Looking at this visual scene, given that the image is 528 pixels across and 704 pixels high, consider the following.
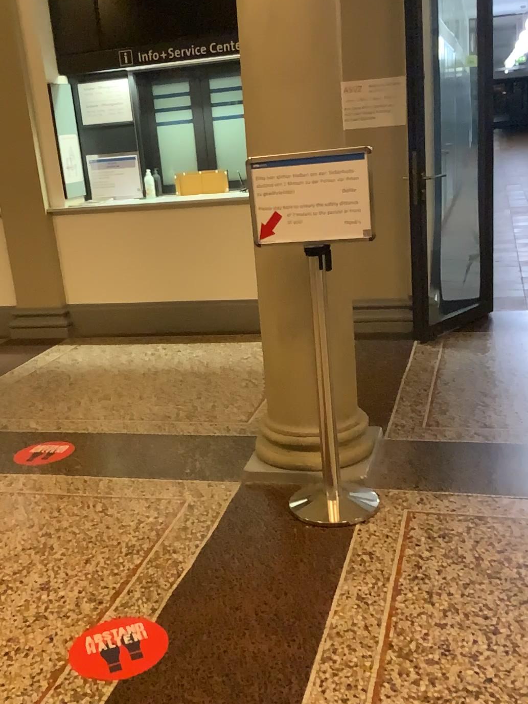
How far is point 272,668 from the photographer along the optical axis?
2278 millimetres

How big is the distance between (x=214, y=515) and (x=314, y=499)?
0.40 metres

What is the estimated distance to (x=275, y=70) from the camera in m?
3.08

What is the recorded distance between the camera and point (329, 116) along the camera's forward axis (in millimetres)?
3109

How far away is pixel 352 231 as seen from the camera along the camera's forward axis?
113 inches

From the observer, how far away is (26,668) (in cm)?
236

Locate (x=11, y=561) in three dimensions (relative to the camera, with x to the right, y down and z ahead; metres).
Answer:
(-0.93, 0.77, 2.97)

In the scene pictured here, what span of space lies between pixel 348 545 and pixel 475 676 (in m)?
0.78

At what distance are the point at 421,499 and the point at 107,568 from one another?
4.04 ft

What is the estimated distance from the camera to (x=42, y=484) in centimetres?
363

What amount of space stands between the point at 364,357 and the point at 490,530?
7.00 ft

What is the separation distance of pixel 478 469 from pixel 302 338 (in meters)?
0.93

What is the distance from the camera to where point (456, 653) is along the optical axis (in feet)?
7.52

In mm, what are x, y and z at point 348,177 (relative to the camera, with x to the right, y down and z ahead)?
(291, -601, 2818)

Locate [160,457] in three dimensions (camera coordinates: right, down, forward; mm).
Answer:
(-488, 499, 3834)

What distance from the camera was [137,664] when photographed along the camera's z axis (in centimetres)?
232

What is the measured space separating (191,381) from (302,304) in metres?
1.74

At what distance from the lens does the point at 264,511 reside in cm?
322
